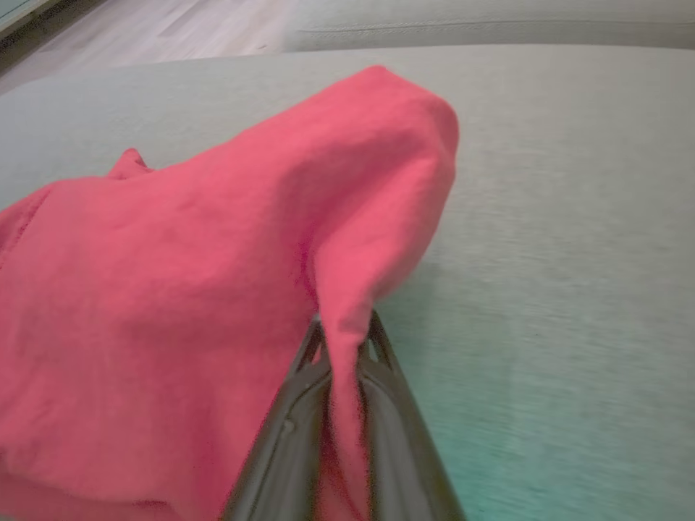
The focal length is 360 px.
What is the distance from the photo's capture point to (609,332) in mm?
133

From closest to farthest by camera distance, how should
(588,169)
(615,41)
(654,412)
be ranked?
(654,412) → (588,169) → (615,41)

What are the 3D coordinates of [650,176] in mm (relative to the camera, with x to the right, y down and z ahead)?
(148, -41, 177)

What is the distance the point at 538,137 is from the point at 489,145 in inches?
1.11

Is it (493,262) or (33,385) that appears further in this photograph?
(493,262)

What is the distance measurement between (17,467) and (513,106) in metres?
0.29

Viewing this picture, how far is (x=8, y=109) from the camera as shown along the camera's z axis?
1.250 feet

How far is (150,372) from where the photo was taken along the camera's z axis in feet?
0.32

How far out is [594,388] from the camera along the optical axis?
4.83 inches

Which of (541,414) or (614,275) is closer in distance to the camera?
(541,414)

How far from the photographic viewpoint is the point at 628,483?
106 millimetres

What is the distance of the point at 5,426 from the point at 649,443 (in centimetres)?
21.9

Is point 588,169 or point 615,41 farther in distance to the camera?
point 615,41

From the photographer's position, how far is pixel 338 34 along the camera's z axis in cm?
47.0

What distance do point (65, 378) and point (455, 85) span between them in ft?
0.89

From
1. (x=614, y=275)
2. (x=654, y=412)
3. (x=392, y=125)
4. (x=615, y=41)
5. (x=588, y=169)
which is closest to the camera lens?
(x=392, y=125)

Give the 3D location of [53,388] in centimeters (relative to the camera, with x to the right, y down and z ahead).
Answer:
(-9.9, 4.3, 11.3)

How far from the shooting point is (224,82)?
0.32 metres

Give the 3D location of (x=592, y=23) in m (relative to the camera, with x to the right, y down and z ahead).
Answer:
(0.261, -0.253, 0.395)

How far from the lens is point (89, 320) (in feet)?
0.34

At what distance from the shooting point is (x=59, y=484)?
0.11 meters

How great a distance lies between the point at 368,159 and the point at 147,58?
1684 millimetres

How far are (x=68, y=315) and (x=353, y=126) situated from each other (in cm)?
10.3
